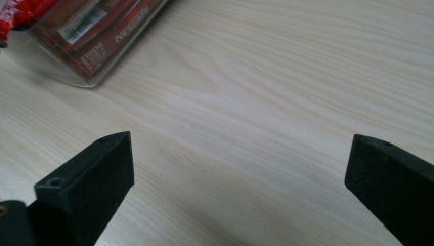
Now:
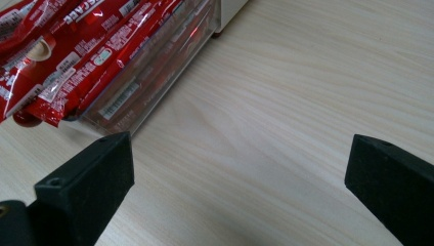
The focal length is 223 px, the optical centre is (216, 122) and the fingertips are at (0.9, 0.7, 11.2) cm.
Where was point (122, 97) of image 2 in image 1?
[86, 22]
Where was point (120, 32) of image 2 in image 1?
out of view
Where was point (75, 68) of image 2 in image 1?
out of view
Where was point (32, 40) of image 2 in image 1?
out of view
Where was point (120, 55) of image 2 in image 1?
out of view
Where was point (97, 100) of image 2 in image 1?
[54, 11]
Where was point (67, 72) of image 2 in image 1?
out of view
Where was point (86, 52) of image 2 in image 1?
out of view
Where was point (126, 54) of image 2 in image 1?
out of view
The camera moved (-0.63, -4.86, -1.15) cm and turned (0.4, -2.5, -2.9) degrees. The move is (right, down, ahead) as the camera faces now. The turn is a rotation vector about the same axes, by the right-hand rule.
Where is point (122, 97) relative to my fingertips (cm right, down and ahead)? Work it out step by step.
Same point in image 1: (86, 22)
Lens distortion: small
With the camera's turn undone = (86, 22) rotated by (-0.4, 2.5, 2.9) degrees = (104, 20)
Disparity in y = 20 - 97 = -77 px
Pixels from centre = 20 - 122 = -102 px
Depth = (focal length × move down - pixels from centre × move ahead) / disparity = (223 × (-4.86) - (-102) × (-1.15)) / (-77) = (-1083.78 - 117.3) / (-77) = -1201.08 / (-77) = 15.6 cm
Right of the camera = (x - centre x) × depth / focal length = (122 - 216) × 15.6 / 223 = -6.6 cm
Down from the camera = (y - centre y) × depth / focal length = (97 - 122) × 15.6 / 223 = -1.7 cm
Offset = (right, down, depth) - fingertips = (-6.6, -1.7, 15.6) - (0.9, 0.7, 11.2) = (-7.5, -2.4, 4.4) cm
Between the fingers? no
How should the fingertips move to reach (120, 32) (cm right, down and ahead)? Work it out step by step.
Same point in image 1: out of view, so can't triangulate
Estimated depth ≈ 14.9 cm
Right of the camera = (x - centre x) × depth / focal length = (120 - 216) × 14.9 / 223 = -6.4 cm
Down from the camera = (y - centre y) × depth / focal length = (32 - 122) × 14.9 / 223 = -6.0 cm
Offset = (right, down, depth) - fingertips = (-6.4, -6.0, 14.9) - (0.9, 0.7, 11.2) = (-7.3, -6.7, 3.7) cm
Between the fingers? no
